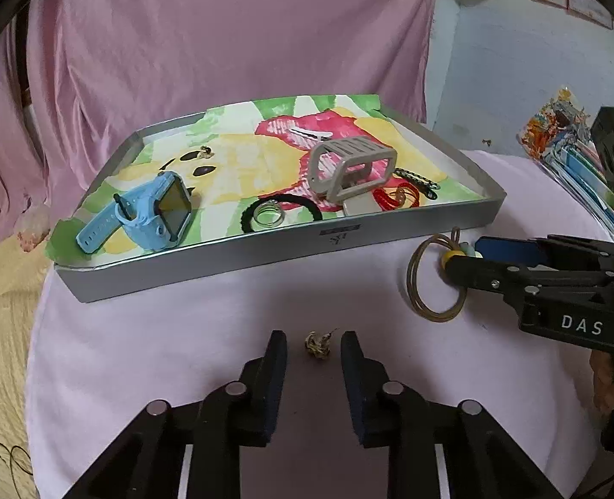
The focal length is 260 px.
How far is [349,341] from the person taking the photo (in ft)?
0.327

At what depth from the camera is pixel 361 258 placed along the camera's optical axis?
0.537 ft

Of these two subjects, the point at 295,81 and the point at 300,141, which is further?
the point at 295,81

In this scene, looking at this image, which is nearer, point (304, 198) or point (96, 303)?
point (96, 303)

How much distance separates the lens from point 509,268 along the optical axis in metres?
0.105

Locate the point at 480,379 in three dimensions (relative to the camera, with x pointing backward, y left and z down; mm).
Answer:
(-108, -95, 69)

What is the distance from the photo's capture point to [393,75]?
34.30 inches

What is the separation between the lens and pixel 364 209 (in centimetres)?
18.1

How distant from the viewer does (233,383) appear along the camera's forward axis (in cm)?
7.2

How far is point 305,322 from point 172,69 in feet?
2.931

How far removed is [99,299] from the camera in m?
0.131

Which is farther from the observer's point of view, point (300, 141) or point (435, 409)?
point (300, 141)

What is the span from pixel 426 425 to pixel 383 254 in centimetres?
12.4

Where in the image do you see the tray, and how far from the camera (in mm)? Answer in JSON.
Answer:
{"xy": [272, 248], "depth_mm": 142}

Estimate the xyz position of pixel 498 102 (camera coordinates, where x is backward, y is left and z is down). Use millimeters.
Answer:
(-796, -834, -680)

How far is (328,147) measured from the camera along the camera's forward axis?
159 millimetres

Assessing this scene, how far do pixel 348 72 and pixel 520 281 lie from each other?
3.288ft

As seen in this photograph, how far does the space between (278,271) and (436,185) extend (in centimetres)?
17.5

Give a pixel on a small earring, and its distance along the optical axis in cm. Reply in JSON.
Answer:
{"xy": [317, 346], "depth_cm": 11.9}
